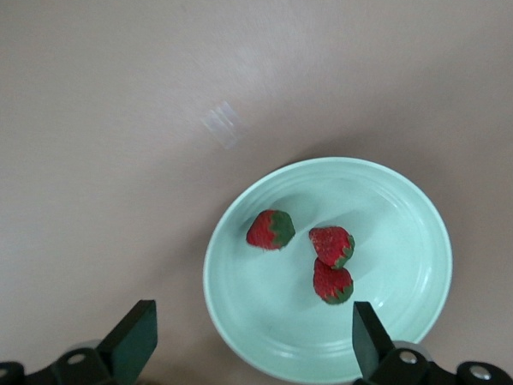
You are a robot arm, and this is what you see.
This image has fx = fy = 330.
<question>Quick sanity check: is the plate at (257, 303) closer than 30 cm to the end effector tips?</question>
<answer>yes</answer>
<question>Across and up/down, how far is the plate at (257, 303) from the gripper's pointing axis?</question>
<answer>0.6 cm to the left, then 5.1 cm down</answer>
